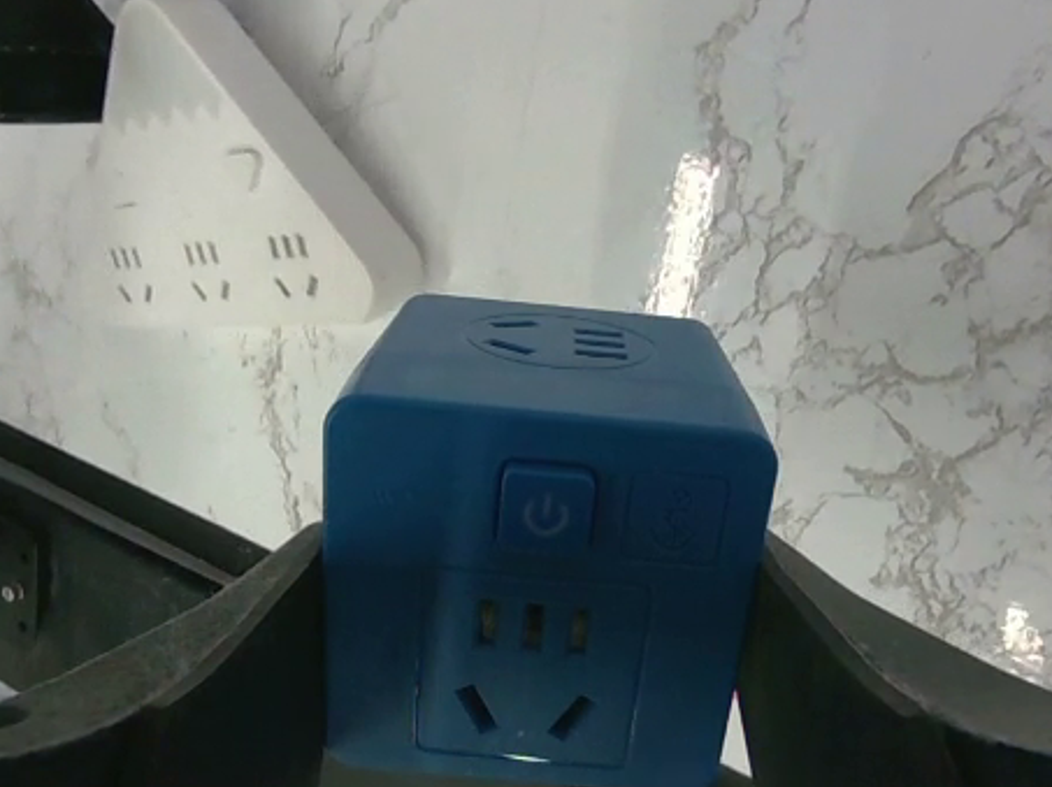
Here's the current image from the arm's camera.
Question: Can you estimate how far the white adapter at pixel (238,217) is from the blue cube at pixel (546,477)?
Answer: 24.2 centimeters

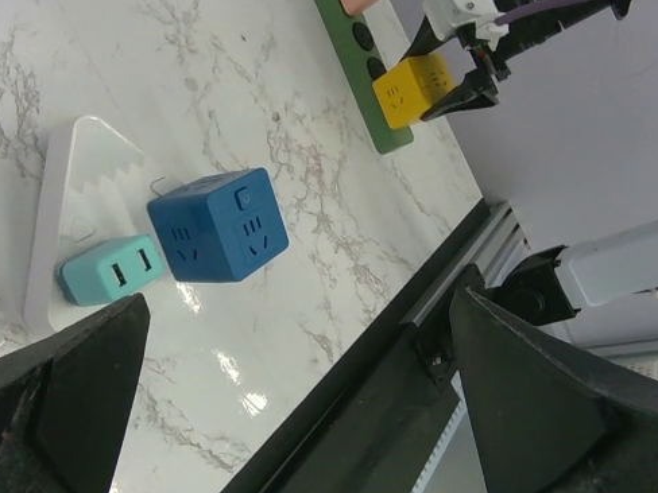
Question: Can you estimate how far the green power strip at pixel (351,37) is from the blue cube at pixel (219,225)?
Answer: 38.5 centimeters

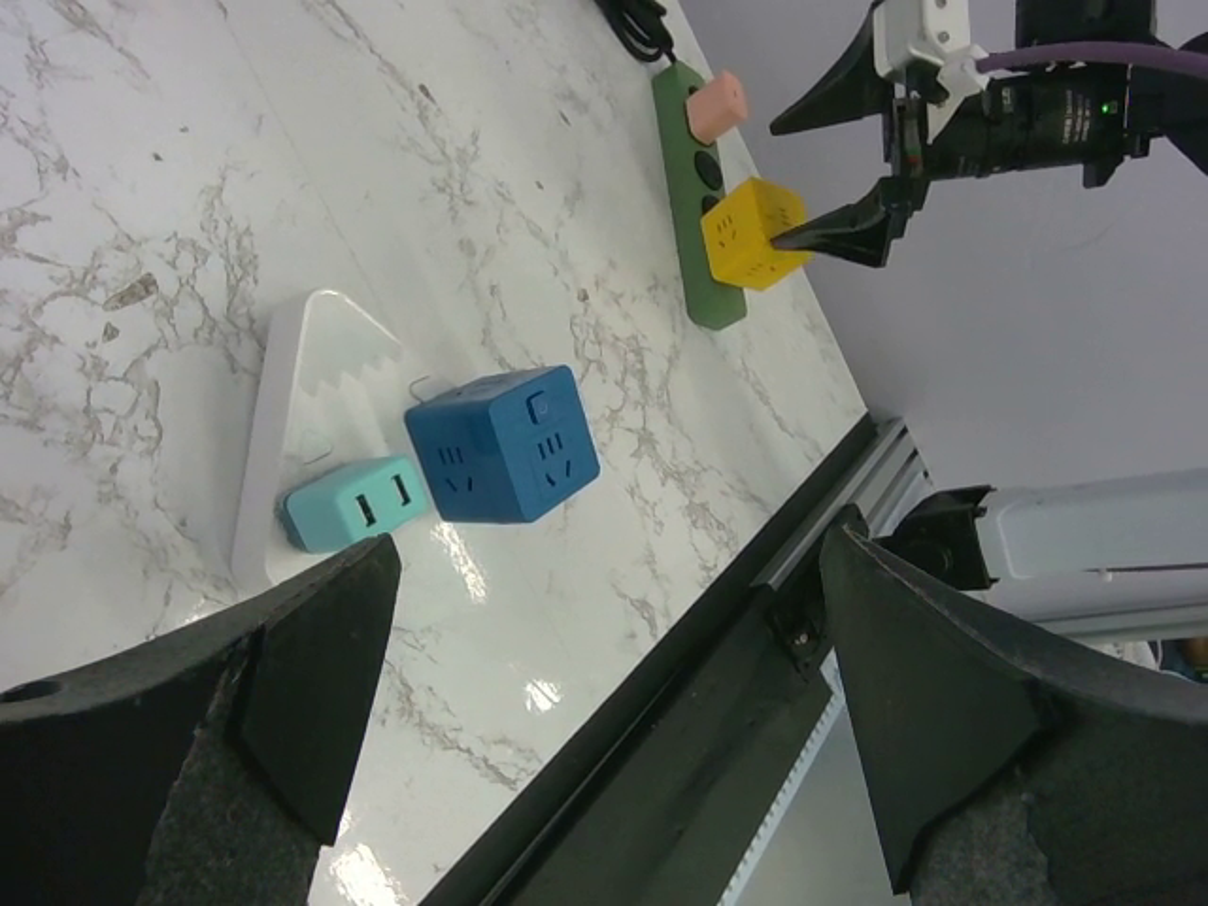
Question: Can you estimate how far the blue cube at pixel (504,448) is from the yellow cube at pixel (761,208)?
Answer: 34.3 centimeters

